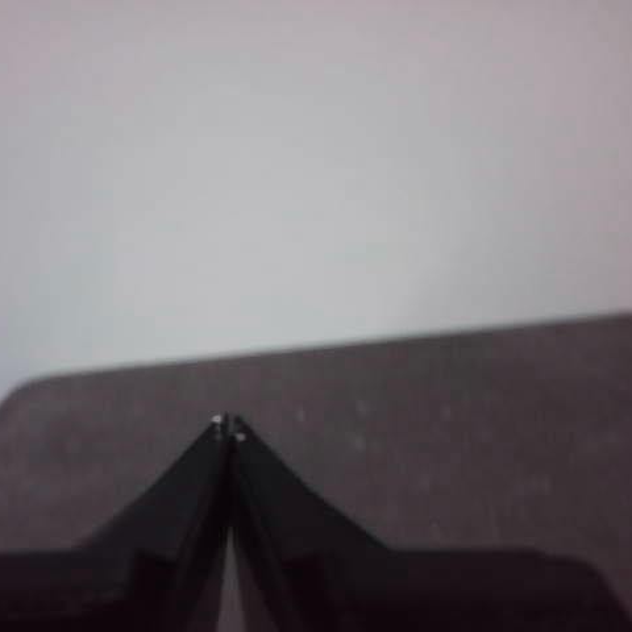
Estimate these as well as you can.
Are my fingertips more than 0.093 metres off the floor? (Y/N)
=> Y
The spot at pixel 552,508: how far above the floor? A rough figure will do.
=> 0.00 metres
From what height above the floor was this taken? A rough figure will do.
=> 0.30 metres
